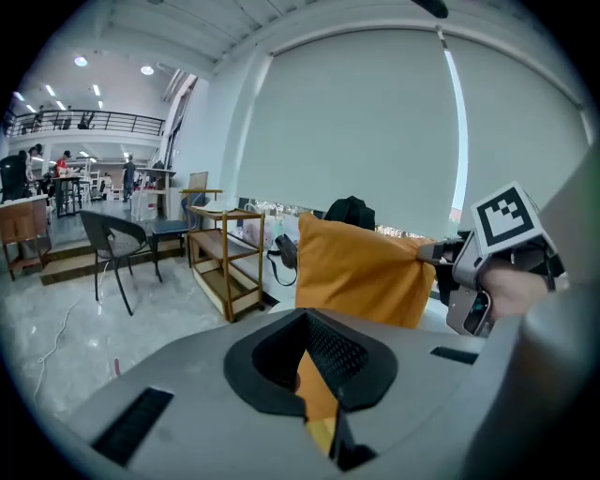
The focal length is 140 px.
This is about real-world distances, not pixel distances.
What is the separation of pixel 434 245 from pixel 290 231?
103.3 centimetres

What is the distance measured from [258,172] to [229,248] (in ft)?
2.38

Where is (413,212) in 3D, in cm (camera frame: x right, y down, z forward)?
(62.0, -15.4, 66.7)

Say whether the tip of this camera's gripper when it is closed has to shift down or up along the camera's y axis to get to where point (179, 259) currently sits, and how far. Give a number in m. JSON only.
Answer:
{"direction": "down", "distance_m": 0.164}

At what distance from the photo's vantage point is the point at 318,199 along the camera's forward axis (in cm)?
92.1

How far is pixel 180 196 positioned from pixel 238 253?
1884mm

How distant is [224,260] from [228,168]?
38.60 inches

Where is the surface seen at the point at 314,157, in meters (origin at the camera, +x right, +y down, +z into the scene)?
(0.081, -0.565, 0.884)

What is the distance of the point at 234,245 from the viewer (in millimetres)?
892

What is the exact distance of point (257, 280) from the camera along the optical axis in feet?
3.32

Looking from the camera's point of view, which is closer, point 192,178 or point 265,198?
point 265,198

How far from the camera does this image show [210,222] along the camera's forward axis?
4.373 ft

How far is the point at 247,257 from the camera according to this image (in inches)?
41.56

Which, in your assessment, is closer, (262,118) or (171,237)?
(262,118)

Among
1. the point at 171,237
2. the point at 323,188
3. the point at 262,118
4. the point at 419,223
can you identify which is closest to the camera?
the point at 419,223

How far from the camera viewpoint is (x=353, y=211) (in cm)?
75.2

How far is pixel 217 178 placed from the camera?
1.17 meters

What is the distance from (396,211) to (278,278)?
79.7cm

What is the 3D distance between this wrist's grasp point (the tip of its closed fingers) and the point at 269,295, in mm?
974

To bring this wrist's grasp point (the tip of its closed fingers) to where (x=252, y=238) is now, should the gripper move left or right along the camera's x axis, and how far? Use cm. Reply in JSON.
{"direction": "left", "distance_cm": 40.4}

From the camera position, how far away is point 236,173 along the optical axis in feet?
4.09

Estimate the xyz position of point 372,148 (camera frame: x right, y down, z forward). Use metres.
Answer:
(0.415, -0.543, 0.708)

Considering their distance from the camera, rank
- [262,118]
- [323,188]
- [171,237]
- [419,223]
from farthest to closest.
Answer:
[171,237] > [262,118] > [323,188] > [419,223]

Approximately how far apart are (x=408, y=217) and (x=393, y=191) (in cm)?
16.6

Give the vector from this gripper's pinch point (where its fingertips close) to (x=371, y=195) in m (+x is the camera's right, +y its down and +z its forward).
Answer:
(0.395, -0.313, 0.653)

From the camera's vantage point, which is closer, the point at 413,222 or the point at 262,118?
the point at 413,222

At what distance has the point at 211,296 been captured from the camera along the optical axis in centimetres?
82.9
